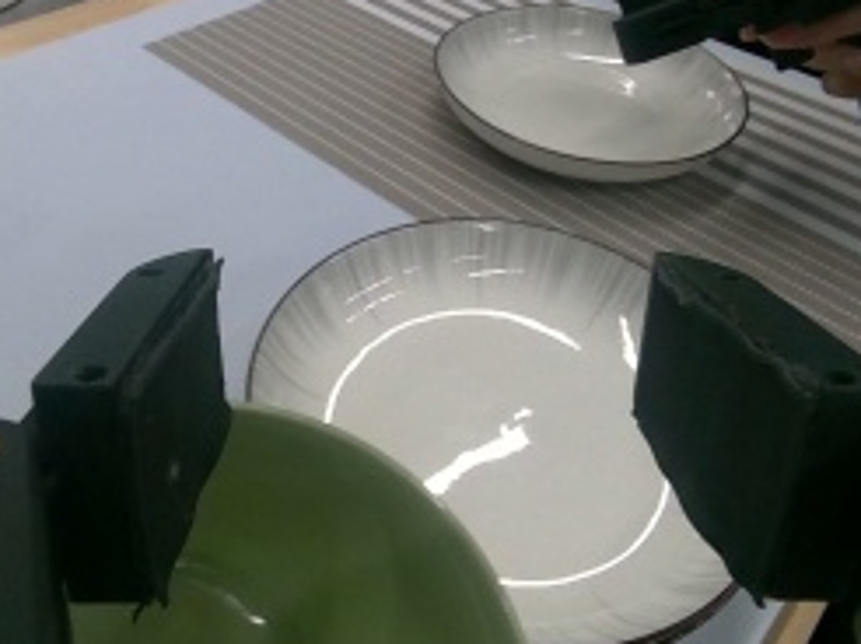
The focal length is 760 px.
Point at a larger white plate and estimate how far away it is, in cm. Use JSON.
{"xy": [449, 344], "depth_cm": 31.1}
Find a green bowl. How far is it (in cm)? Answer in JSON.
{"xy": [337, 628], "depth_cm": 16.9}
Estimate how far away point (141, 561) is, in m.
0.078
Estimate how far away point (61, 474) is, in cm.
7.5
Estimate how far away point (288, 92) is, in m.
0.463
